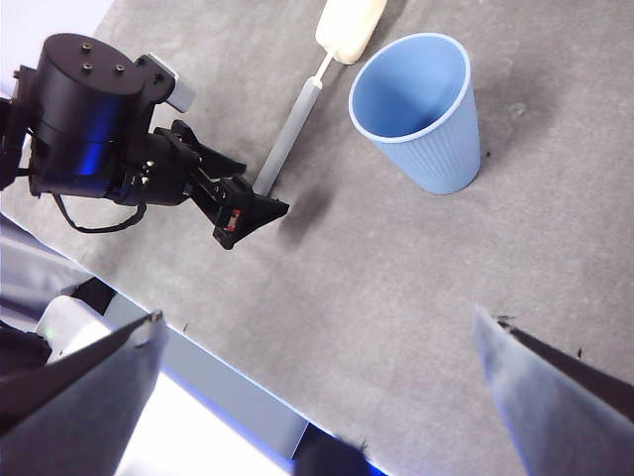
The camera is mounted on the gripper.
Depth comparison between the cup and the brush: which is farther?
That would be the brush.
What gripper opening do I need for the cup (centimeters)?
Something like 8.0 cm.
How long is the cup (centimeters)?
It's 11.3 cm long.
